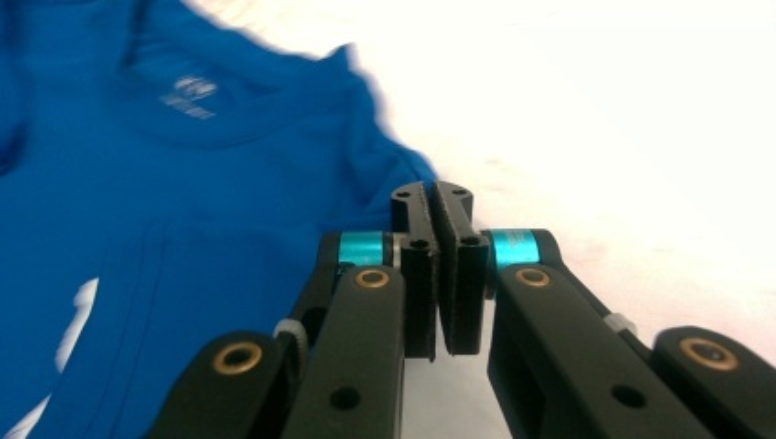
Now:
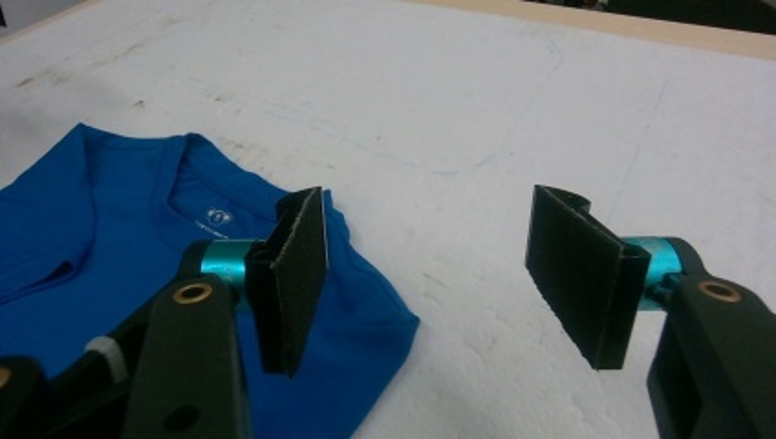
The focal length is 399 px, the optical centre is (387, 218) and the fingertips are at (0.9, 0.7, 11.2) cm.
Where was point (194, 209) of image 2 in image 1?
[160, 80]
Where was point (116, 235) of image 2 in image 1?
[56, 116]
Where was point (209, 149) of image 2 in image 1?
[172, 1]
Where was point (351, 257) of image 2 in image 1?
[375, 141]
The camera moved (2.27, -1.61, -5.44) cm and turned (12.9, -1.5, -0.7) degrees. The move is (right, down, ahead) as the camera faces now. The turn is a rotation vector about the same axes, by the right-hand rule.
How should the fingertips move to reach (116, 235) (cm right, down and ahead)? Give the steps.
Same point in image 1: (56, 116)
Lens distortion: small
Without the rotation = (56, 116) rotated by (-12.9, 1.5, 0.7) degrees = (84, 205)
Disparity in x = 84 - 116 = -32 px
Pixels from centre = 84 - 387 = -303 px
Depth = (focal length * move right - pixels from centre * move ahead) / disparity = (399 * 2.27 - (-303) * (-5.44)) / (-32) = (905.73 - 1648.32) / (-32) = -742.59 / (-32) = 23.2 cm
Right of the camera ~ -15.9 cm
Down from the camera ~ 0.9 cm
Offset = (right, down, depth) - fingertips = (-15.9, 0.9, 23.2) - (0.9, 0.7, 11.2) = (-16.8, 0.2, 12.0) cm
Between the fingers? no
